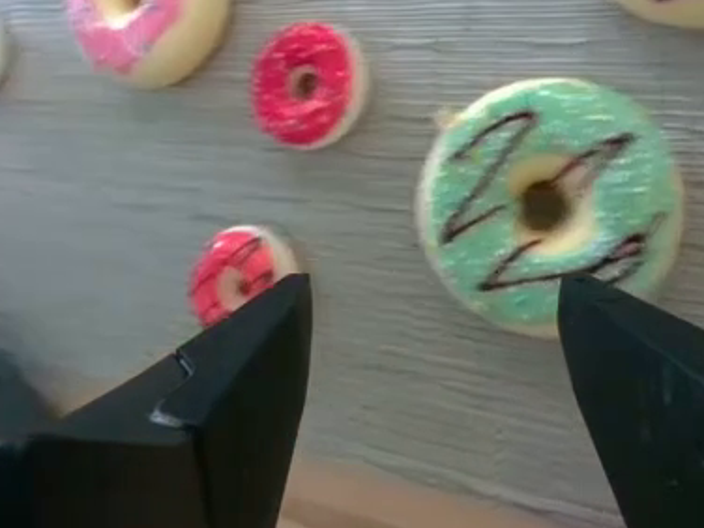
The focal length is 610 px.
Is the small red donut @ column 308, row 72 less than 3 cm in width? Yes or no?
No.
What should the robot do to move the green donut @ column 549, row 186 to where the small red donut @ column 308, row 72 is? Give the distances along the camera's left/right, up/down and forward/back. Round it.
Left 9 cm / up 5 cm / forward 4 cm.
